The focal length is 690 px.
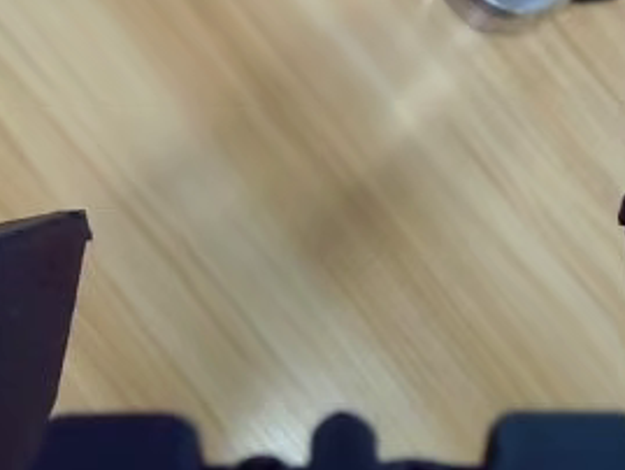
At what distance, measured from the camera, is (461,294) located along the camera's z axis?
1.075ft

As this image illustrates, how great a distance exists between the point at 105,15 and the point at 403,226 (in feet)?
0.561

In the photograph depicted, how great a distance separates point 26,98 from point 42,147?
24 mm

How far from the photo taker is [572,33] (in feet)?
1.180

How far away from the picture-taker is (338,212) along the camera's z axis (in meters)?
0.327

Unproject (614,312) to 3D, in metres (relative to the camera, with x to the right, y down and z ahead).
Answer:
(0.150, 0.039, 0.336)

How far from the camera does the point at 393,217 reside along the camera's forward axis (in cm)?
33.0

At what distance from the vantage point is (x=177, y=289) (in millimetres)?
311

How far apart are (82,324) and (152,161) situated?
0.259ft

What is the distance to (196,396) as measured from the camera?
304mm

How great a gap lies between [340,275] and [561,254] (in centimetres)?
11.2

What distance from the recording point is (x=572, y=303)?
334mm

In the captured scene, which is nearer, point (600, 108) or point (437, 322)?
point (437, 322)

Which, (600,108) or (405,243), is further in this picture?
(600,108)

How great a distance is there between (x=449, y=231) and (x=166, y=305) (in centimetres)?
13.8

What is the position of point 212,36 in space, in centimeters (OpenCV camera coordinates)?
(-4.7, -9.5, 33.4)

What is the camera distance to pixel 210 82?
330 mm

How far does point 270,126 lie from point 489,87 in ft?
0.372

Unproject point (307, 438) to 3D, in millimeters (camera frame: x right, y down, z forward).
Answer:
(-2, 91, 307)

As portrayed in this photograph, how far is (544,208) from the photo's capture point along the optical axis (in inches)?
13.42
